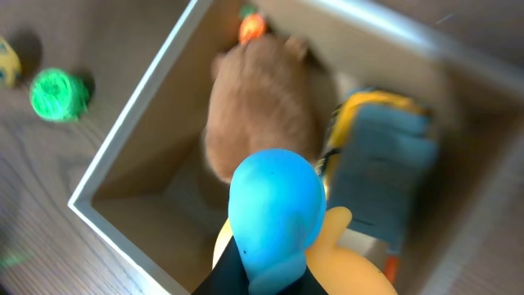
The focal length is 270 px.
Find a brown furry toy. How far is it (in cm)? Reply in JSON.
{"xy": [263, 118], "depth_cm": 16.8}
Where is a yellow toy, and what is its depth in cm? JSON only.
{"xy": [11, 72], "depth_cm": 30.0}
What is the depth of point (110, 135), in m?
0.158
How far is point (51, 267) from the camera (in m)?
0.281
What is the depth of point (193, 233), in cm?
23.4
